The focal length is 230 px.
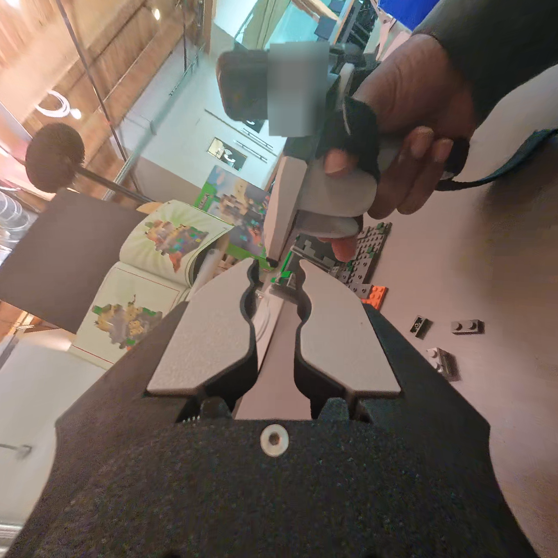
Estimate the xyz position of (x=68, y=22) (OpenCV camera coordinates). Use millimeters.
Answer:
(-2019, -2453, 2241)

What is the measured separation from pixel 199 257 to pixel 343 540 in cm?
49.1

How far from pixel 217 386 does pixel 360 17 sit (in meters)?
4.607

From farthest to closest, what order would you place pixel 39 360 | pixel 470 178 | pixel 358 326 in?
pixel 39 360
pixel 470 178
pixel 358 326

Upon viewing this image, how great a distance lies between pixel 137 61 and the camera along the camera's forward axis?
387.4 cm

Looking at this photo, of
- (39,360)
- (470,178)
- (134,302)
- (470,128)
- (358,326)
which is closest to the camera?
(358,326)

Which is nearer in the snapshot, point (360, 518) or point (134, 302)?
point (360, 518)

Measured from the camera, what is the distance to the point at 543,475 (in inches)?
3.95

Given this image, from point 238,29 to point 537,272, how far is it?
6.696 meters

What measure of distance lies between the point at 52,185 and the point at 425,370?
1.989 meters

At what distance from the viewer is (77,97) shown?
3.079m

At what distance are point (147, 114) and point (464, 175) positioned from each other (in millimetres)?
5532

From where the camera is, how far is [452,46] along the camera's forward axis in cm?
13.5

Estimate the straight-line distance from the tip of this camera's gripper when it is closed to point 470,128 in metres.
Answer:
0.156

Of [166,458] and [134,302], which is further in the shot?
[134,302]

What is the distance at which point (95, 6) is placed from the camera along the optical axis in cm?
265.5

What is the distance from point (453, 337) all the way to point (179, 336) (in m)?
0.172

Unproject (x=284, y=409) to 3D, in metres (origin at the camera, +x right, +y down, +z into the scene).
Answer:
(0.007, 0.170, 0.306)

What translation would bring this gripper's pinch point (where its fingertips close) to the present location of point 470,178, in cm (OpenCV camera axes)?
(16.6, -7.7, 5.7)

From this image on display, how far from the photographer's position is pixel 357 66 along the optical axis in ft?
0.560

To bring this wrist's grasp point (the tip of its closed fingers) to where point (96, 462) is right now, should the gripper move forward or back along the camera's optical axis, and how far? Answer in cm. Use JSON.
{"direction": "back", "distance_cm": 9.5}

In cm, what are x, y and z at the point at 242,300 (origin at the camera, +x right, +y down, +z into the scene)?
(-1.5, 0.9, 9.4)

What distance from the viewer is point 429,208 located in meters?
0.228

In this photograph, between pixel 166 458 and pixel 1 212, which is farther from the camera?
pixel 1 212

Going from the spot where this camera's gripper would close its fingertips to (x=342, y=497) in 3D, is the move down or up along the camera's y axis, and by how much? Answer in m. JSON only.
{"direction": "down", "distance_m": 0.048}

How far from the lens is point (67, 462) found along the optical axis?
4.8cm

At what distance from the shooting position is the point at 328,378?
66 millimetres
